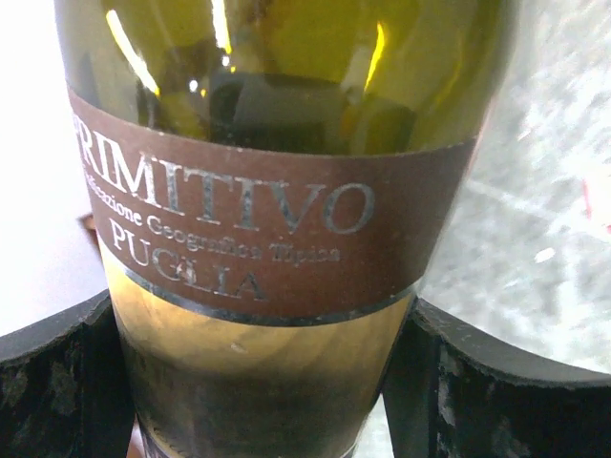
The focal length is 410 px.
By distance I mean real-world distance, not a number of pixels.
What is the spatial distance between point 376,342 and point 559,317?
9.95 inches

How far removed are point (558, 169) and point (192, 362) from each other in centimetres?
31.2

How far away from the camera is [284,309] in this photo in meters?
0.060

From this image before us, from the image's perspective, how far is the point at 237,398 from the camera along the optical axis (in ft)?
0.236

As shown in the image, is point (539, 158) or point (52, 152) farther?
point (52, 152)

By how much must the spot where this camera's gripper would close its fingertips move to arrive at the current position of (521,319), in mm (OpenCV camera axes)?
(164, 44, 144)

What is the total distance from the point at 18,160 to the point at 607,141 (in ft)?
2.006

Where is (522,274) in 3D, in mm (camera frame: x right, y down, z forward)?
(154, 32, 300)

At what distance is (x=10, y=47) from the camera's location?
0.499 metres

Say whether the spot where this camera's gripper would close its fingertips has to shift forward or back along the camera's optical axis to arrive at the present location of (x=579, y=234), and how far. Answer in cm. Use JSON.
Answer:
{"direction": "forward", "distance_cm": 13.1}

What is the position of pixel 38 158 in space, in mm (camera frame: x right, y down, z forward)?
(-350, -92, 519)

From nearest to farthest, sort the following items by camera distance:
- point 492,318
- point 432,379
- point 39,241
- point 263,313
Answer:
1. point 263,313
2. point 432,379
3. point 492,318
4. point 39,241

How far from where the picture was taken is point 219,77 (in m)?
0.044

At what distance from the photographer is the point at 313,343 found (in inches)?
2.57

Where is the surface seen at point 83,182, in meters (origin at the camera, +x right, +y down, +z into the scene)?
(-0.307, -0.064, 0.551)

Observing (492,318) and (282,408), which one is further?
(492,318)

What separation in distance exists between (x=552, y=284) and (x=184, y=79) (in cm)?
30.2

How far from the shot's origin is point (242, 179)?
48 mm

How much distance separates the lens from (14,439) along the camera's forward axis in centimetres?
6.3

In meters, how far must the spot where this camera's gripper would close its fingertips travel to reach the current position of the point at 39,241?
0.502

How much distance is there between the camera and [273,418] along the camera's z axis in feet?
0.247

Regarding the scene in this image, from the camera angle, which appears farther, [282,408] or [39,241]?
[39,241]

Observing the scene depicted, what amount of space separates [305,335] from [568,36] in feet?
1.195

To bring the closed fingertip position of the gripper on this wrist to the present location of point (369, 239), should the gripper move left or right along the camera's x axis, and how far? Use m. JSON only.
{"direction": "right", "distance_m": 0.023}

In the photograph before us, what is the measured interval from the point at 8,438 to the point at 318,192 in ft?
0.204

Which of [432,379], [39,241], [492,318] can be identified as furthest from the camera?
[39,241]

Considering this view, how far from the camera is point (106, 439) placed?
0.318 ft
